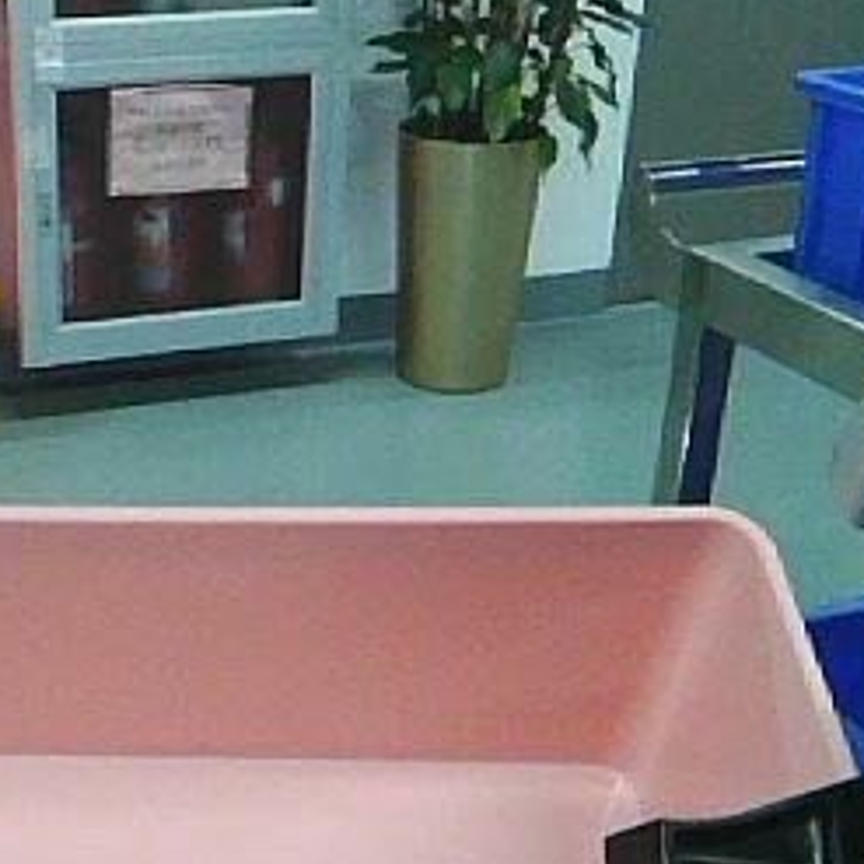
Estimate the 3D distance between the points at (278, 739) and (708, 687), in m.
0.12
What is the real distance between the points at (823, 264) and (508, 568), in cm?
114.2
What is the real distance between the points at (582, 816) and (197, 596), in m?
0.13
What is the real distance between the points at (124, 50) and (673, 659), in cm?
289.2
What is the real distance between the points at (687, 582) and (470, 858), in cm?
9.6
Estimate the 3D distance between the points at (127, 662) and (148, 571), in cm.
3.7
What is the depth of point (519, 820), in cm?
47.8
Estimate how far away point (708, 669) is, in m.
0.44
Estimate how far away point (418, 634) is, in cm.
45.0
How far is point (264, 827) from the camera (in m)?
0.47
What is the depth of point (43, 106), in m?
3.20
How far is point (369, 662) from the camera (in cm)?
45.8
